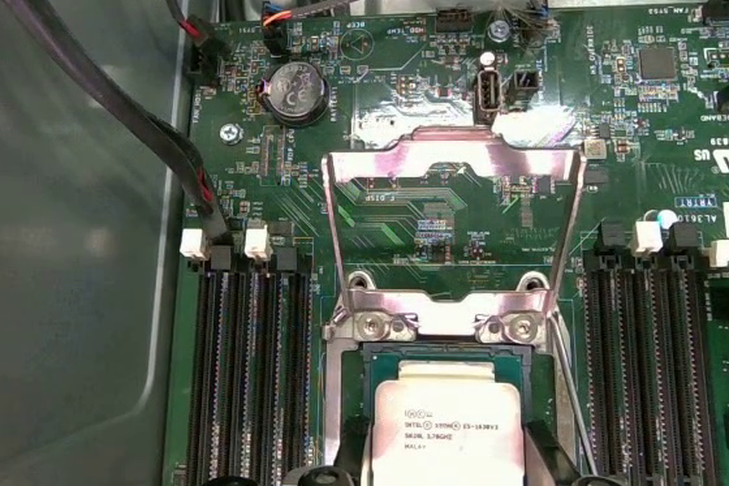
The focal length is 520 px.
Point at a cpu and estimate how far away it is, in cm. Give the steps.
Location: (451, 433)
Edge pixels: (371, 429), (522, 429)
Size in pixels = 522 - 371 = 151 px
Actual size ≈ 4.3 cm
Depth = focal length * actual size / size in pixels = 520 * 4.3 / 151 = 14.8 cm
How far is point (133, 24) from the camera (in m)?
0.15
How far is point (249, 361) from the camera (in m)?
0.16
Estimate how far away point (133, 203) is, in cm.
15.6
